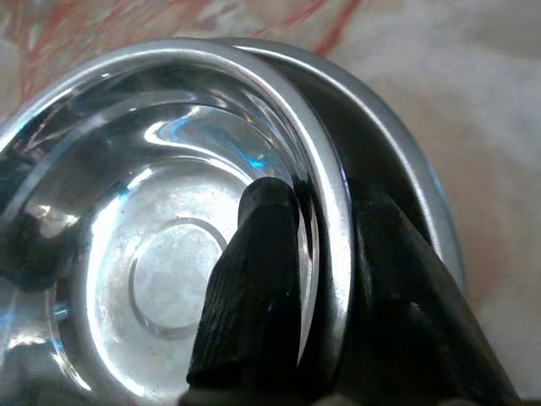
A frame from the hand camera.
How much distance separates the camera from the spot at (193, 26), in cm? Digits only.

20.7

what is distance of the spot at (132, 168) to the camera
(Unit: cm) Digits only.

14.9

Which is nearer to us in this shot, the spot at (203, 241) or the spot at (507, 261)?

spot at (507, 261)

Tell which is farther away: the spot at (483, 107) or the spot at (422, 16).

spot at (422, 16)

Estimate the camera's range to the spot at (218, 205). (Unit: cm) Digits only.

13.6

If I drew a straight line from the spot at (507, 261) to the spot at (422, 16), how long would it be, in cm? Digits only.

11.2

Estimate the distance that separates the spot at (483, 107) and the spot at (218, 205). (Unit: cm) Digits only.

10.8

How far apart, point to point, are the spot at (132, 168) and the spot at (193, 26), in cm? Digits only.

11.1

